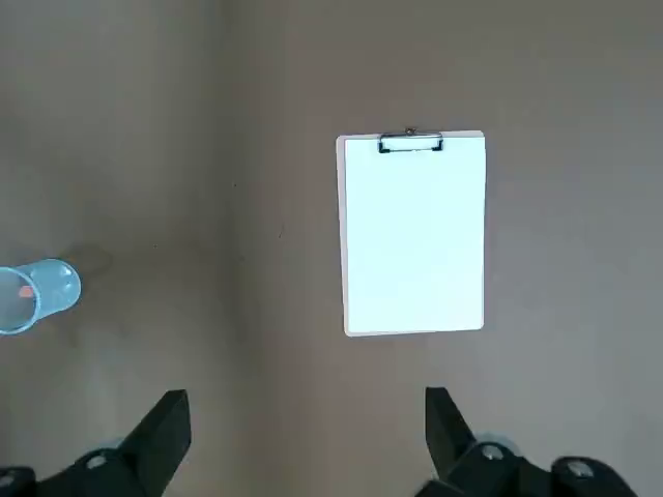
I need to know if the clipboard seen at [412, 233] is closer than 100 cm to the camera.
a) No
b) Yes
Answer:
b
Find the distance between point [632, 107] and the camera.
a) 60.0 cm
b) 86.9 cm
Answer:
a
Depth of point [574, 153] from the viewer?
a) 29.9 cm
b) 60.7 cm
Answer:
b
